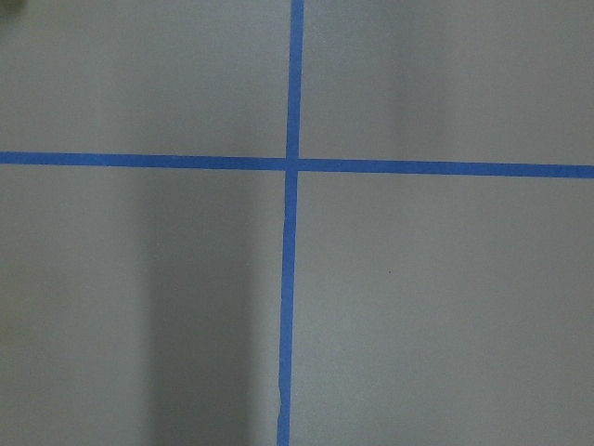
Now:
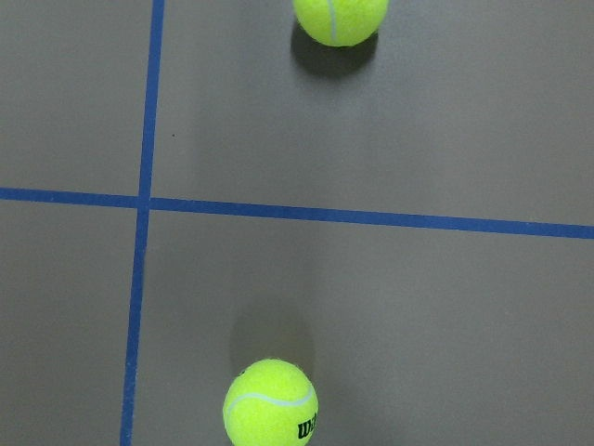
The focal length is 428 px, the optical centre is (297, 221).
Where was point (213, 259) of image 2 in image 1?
out of view
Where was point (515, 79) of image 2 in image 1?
[159, 16]
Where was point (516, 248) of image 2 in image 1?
[168, 182]
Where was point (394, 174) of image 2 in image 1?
[51, 114]
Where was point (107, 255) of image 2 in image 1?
out of view
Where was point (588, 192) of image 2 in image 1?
[233, 125]
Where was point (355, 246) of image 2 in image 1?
[18, 187]
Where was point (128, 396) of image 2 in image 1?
out of view
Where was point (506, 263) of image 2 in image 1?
[160, 197]
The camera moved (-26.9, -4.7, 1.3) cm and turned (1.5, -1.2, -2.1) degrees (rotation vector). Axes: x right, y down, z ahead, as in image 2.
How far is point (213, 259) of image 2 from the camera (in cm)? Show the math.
In image 1: out of view, so can't triangulate
Estimated depth: about 35.3 cm
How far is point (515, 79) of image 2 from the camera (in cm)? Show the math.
In image 1: (159, 16)
Lens distortion: small
With the camera's turn undone = (159, 16) rotated by (-1.5, 1.2, 2.1) degrees = (178, 26)
Parallax in x = 178 - 515 = -337 px
Pixels from centre = 178 - 297 = -119 px
Depth = (focal length * move right - pixels from centre * move ahead) / parallax = (428 * (-26.9) - (-119) * 1.3) / (-337) = (-11513.2 - (-154.7)) / (-337) = -11358.5 / (-337) = 33.7 cm
